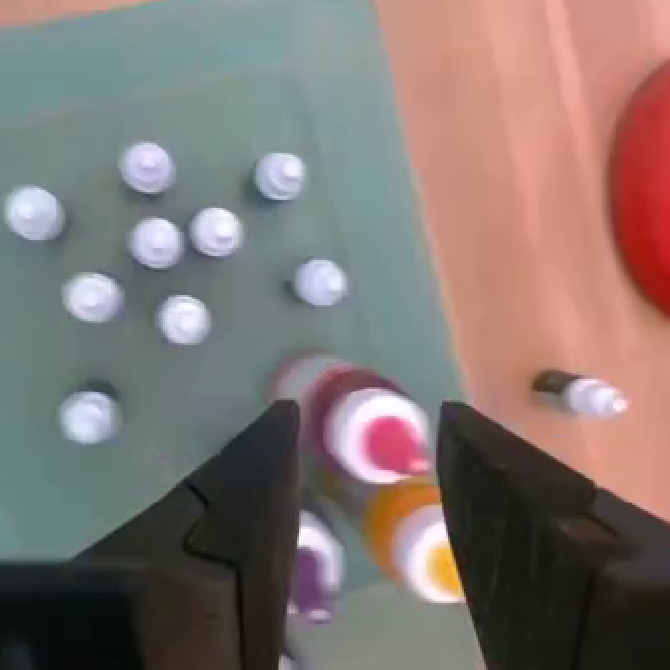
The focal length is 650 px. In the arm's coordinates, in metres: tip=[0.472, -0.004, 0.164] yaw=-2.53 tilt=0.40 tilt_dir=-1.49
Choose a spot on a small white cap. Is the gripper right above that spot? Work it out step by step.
Small white cap: at (185, 324)
Where the gripper would land: (255, 372)
Error right in the image ≈ -0.029 m
Error up in the image ≈ 0.021 m
Image right, in the arm's axes = (cos(yaw), sin(yaw)) = (cos(-2.53), sin(-2.53)) = (-0.819, -0.574)
Image up, in the arm's axes = (-sin(yaw), cos(yaw)) = (0.574, -0.819)
Move = error right · image right + error up · image up = -0.029 · (-0.819, -0.574) + 0.021 · (0.574, -0.819) = (0.036, -0.001) m
Target = tip + move = (0.472, -0.004) + (0.036, -0.001) = (0.508, -0.005) m
Length of the move = √(0.036² + (-0.001)²) = 0.036 m
Lined up (within 0.02 m)? 0.036 ≥ 0.02, so no
